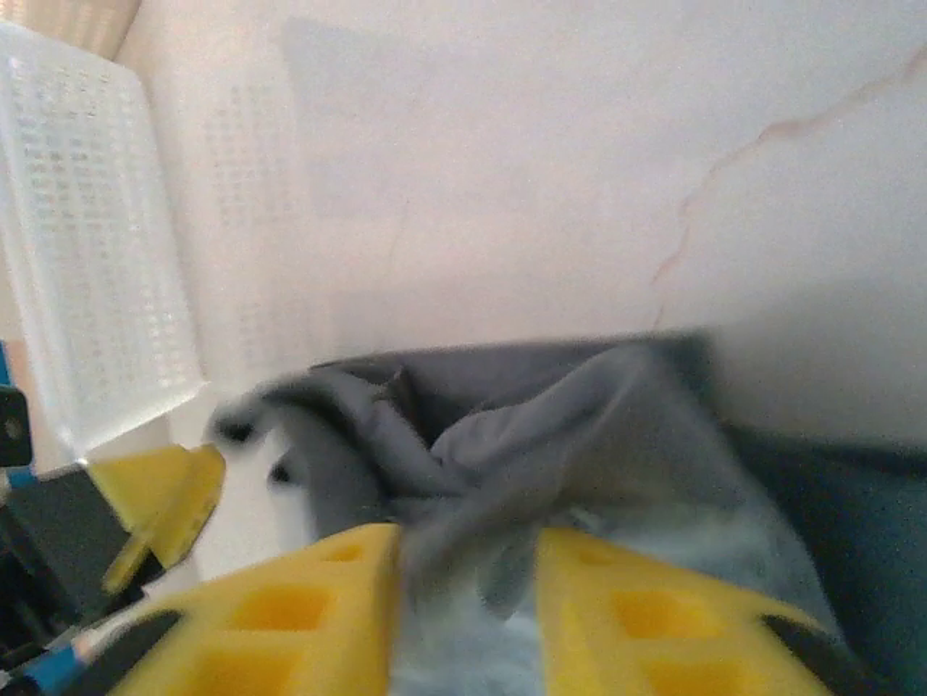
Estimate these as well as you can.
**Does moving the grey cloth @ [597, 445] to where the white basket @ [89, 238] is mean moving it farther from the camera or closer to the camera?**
farther

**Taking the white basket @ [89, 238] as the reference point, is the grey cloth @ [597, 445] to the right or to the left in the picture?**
right

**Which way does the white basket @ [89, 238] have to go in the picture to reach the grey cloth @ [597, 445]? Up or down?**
down

